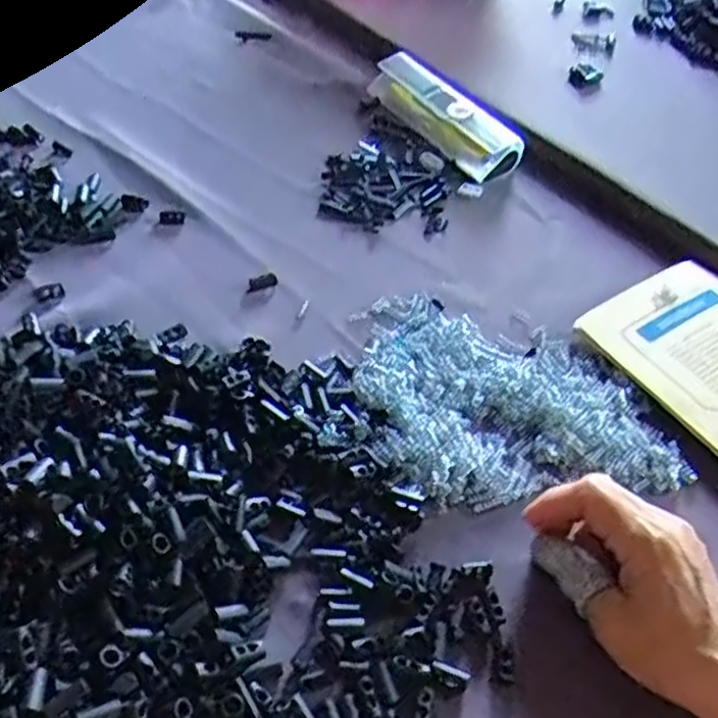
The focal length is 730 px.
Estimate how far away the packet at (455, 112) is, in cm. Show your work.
Edges: (378, 62), (516, 167)
Physical size ≈ 14.6 cm
Apparent size = √((516 - 378)² + (167 - 62)²) = 173 px
Depth = focal length × physical size / apparent size = 730 × 14.6 / 173 = 61.6 cm
